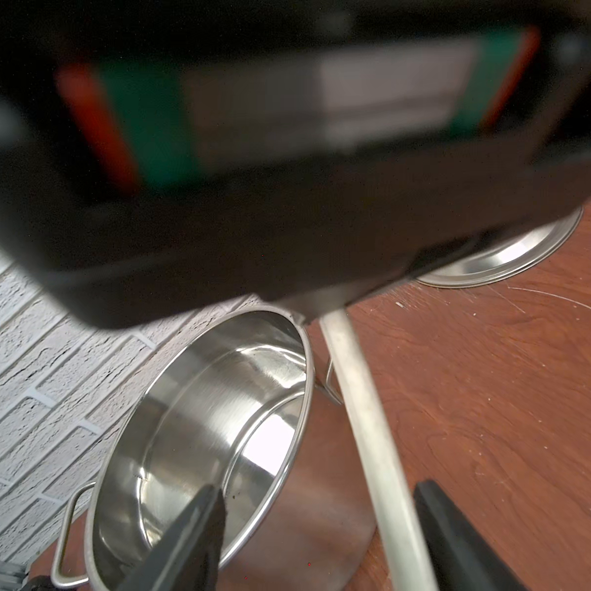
In the left-right direction, how far is the steel pot located at <237, 421> from the fingers? Reply in plain English.
Answer: 4.5 inches to the left or so.
Measured only along the gripper's pointing direction, how far away from the fingertips is the steel pot located at <237, 421>? Reply in plain English.
Answer: 10.7 inches more.
